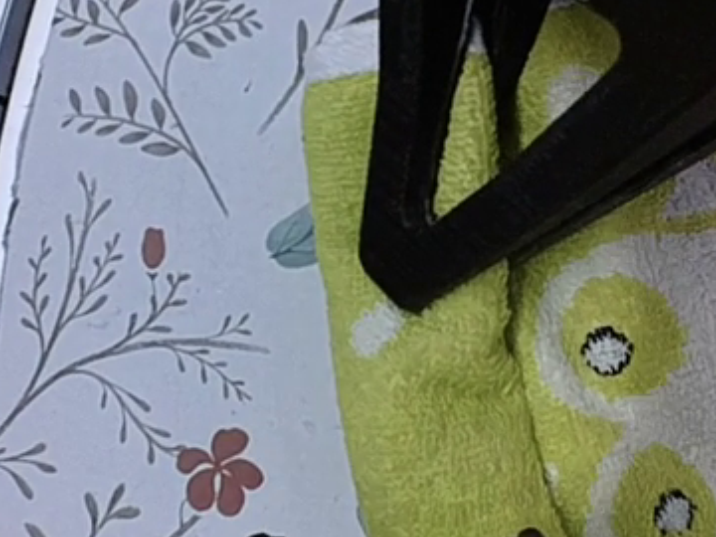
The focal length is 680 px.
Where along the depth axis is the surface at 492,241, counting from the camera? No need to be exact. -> 10 centimeters
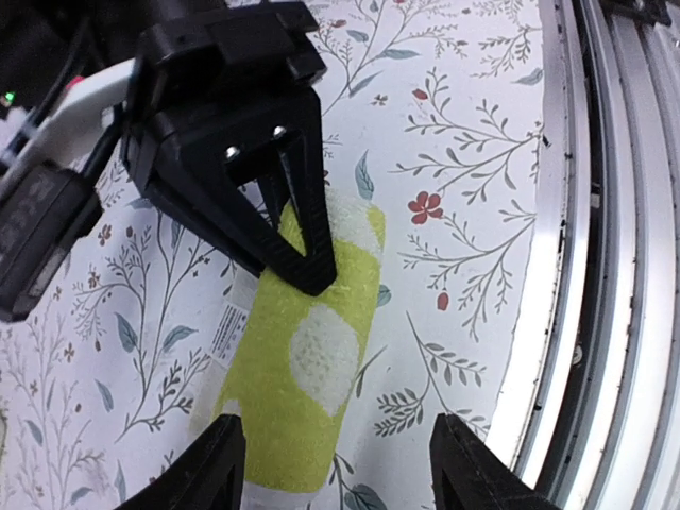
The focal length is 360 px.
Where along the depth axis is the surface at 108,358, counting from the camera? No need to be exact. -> 20 centimeters
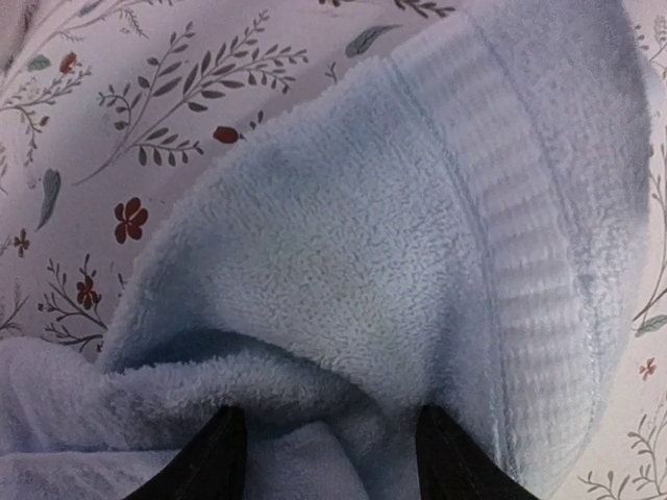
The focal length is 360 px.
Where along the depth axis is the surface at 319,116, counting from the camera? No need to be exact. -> 8 centimeters
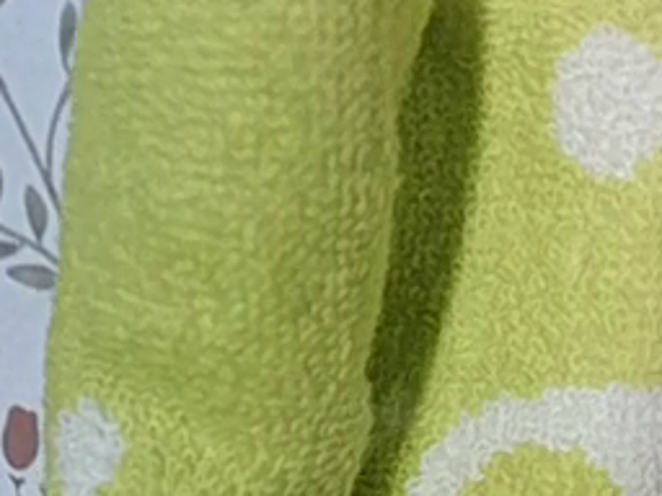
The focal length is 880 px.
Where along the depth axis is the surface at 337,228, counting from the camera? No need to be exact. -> 7 centimeters
